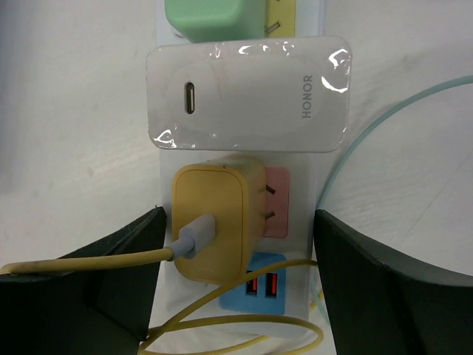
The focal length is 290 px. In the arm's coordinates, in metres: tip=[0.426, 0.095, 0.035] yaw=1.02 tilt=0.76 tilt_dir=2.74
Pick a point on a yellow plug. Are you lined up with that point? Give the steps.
Yellow plug: at (217, 222)
Spot straight below the gripper: (239, 217)
Error right in the picture ≈ -0.002 m
Error up in the picture ≈ 0.008 m
Picture right, in the arm's axes = (cos(yaw), sin(yaw)) = (cos(1.02), sin(1.02)) = (0.523, 0.852)
Picture up, in the arm's axes = (-sin(yaw), cos(yaw)) = (-0.852, 0.523)
Move = error right × picture right + error up × picture up = -0.002 × (0.523, 0.852) + 0.008 × (-0.852, 0.523) = (-0.008, 0.002) m
Target = tip + move = (0.426, 0.095) + (-0.008, 0.002) = (0.418, 0.097) m
Length of the move = √((-0.008)² + 0.002²) = 0.008 m
Lined up (within 0.02 m)? 0.008 < 0.02, so yes
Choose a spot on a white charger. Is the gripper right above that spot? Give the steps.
White charger: at (247, 96)
Spot straight below the gripper: (239, 217)
Error right in the picture ≈ 0.009 m
Error up in the picture ≈ 0.052 m
Picture right, in the arm's axes = (cos(yaw), sin(yaw)) = (cos(1.02), sin(1.02)) = (0.523, 0.852)
Picture up, in the arm's axes = (-sin(yaw), cos(yaw)) = (-0.852, 0.523)
Move = error right × picture right + error up × picture up = 0.009 × (0.523, 0.852) + 0.052 × (-0.852, 0.523) = (-0.040, 0.035) m
Target = tip + move = (0.426, 0.095) + (-0.040, 0.035) = (0.386, 0.130) m
Length of the move = √((-0.040)² + 0.035²) = 0.053 m
Lined up (within 0.02 m)? 0.053 ≥ 0.02, so no
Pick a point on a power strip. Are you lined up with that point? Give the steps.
Power strip: at (300, 240)
Spot straight below the gripper: (239, 217)
Error right in the picture ≈ 0.030 m
Error up in the picture ≈ -0.009 m
Picture right, in the arm's axes = (cos(yaw), sin(yaw)) = (cos(1.02), sin(1.02)) = (0.523, 0.852)
Picture up, in the arm's axes = (-sin(yaw), cos(yaw)) = (-0.852, 0.523)
Move = error right × picture right + error up × picture up = 0.030 × (0.523, 0.852) + (-0.009) × (-0.852, 0.523) = (0.023, 0.021) m
Target = tip + move = (0.426, 0.095) + (0.023, 0.021) = (0.449, 0.116) m
Length of the move = √(0.023² + 0.021²) = 0.031 m
Lined up (within 0.02 m)? 0.031 ≥ 0.02, so no
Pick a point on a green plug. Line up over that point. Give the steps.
Green plug: at (203, 18)
Spot straight below the gripper: (239, 217)
Error right in the picture ≈ -0.008 m
Error up in the picture ≈ 0.082 m
Picture right, in the arm's axes = (cos(yaw), sin(yaw)) = (cos(1.02), sin(1.02)) = (0.523, 0.852)
Picture up, in the arm's axes = (-sin(yaw), cos(yaw)) = (-0.852, 0.523)
Move = error right × picture right + error up × picture up = -0.008 × (0.523, 0.852) + 0.082 × (-0.852, 0.523) = (-0.074, 0.036) m
Target = tip + move = (0.426, 0.095) + (-0.074, 0.036) = (0.352, 0.131) m
Length of the move = √((-0.074)² + 0.036²) = 0.082 m
Lined up already (within 0.02 m)? 0.082 ≥ 0.02, so no
